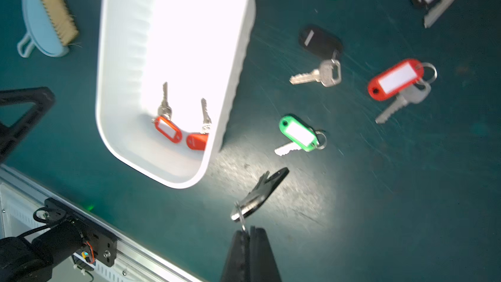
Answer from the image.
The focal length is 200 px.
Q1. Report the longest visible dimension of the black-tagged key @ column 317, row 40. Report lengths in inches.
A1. About 1.9 inches.

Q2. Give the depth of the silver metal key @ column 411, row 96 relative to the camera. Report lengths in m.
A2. About 0.198 meters.

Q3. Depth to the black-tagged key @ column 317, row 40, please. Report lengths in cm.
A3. About 21.3 centimeters.

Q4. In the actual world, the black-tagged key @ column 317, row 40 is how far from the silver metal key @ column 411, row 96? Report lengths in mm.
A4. About 107 millimeters.

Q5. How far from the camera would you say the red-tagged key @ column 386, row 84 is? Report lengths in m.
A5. About 0.200 meters.

